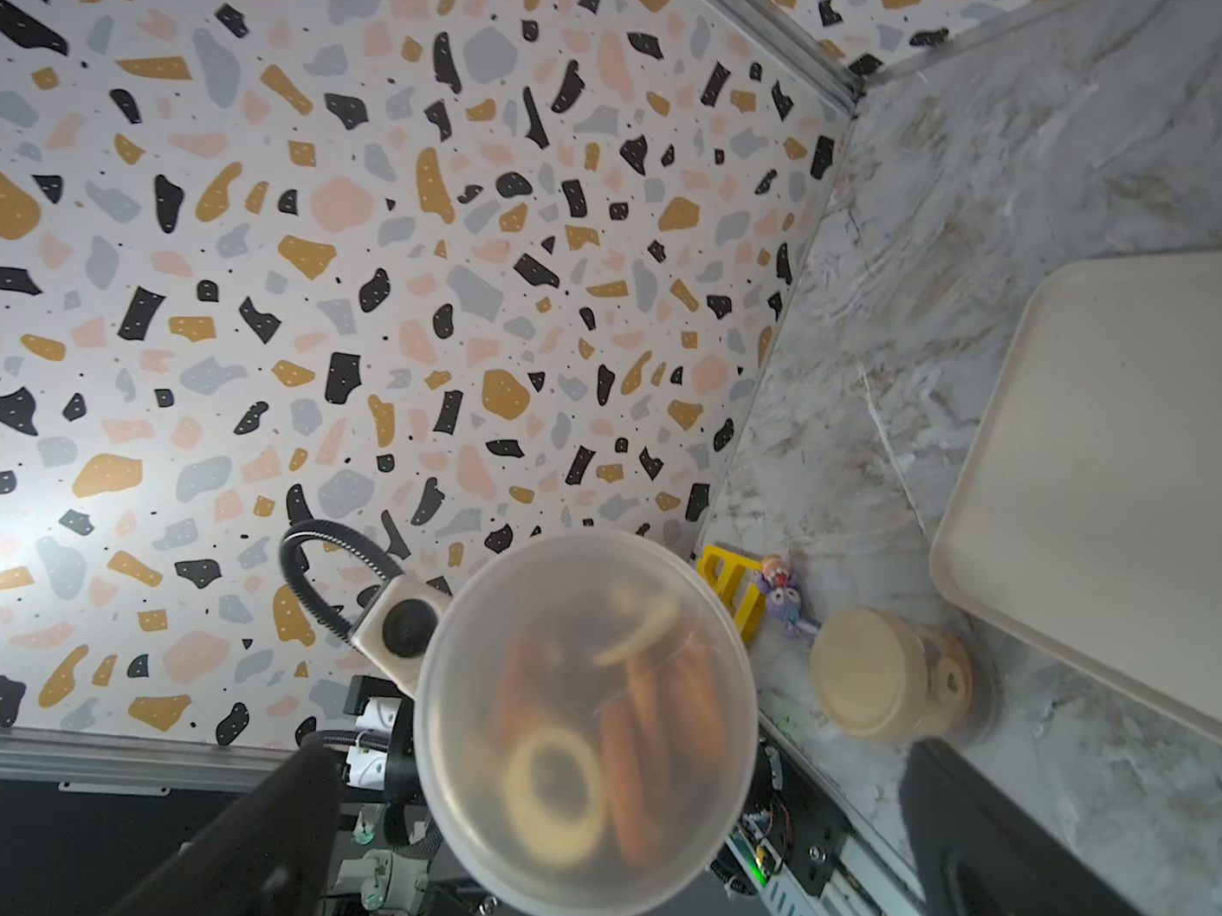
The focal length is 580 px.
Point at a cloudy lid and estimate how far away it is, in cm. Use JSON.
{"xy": [585, 725], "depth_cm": 14.2}
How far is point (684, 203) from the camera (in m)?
0.775
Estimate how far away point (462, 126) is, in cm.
66.3
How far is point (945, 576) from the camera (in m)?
0.473
